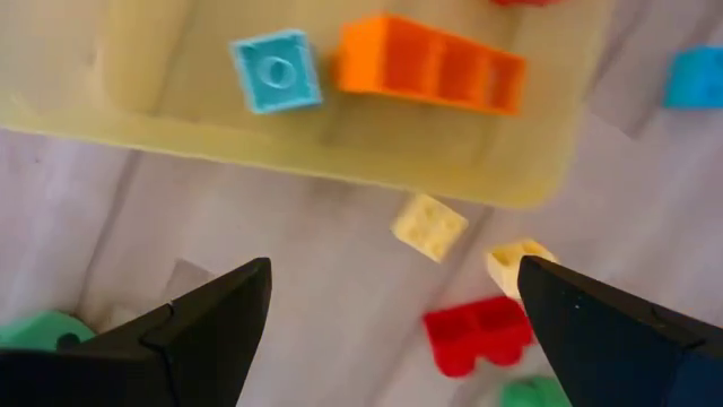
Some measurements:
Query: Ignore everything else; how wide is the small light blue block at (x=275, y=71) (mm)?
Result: Just about 36 mm.
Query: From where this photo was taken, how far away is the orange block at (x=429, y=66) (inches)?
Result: The camera is 6.7 in from the orange block at (x=429, y=66).
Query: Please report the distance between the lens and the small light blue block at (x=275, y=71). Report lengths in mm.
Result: That's 177 mm.
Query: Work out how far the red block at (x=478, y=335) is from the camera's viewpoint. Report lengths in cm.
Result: Approximately 22.4 cm.
